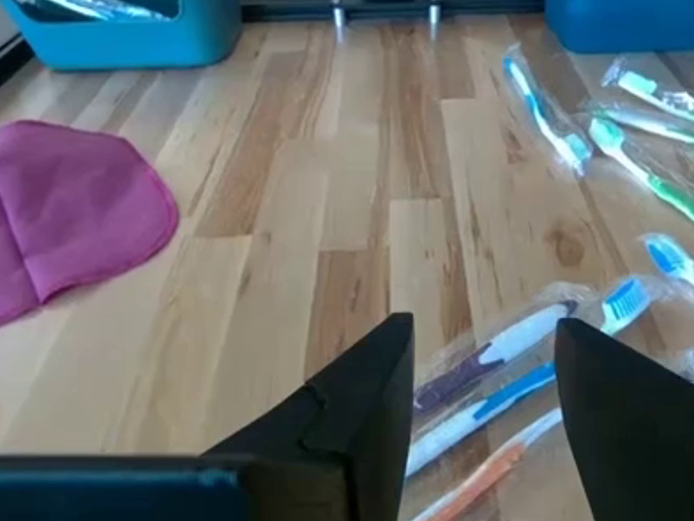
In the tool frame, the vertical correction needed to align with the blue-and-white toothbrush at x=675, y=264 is 6.2 cm down.
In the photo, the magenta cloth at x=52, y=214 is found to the left of the gripper.
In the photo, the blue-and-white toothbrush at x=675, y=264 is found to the right of the gripper.
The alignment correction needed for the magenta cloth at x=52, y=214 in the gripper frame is 26.1 cm left and 4.8 cm down.
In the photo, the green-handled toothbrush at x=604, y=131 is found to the right of the gripper.
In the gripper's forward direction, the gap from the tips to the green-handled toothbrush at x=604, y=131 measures 33.5 cm.
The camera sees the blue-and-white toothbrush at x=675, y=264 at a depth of 32.4 cm.
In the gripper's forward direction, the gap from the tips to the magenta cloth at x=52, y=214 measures 25.9 cm.
